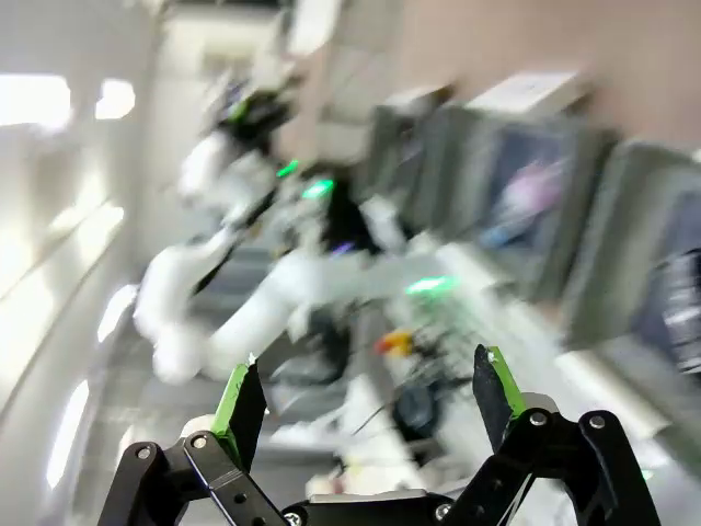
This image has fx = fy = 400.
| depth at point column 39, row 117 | 195 centimeters |
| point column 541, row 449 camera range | 9 centimeters |
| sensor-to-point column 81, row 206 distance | 275 centimeters |
